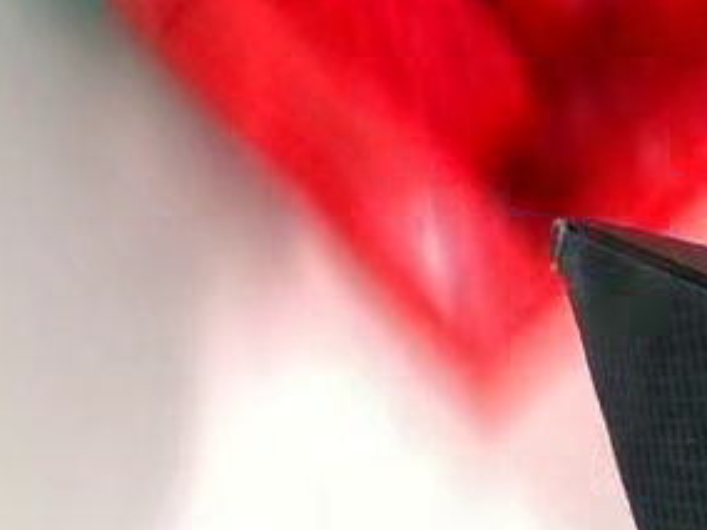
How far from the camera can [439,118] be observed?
212 mm

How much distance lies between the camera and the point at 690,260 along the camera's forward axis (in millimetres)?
90

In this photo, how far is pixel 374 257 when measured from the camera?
0.712 feet

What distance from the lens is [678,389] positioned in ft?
0.288

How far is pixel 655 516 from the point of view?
92mm

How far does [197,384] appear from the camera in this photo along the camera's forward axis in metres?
0.207

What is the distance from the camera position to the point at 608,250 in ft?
0.328

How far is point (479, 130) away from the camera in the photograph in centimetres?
21.8

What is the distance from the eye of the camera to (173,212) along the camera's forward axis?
0.729ft
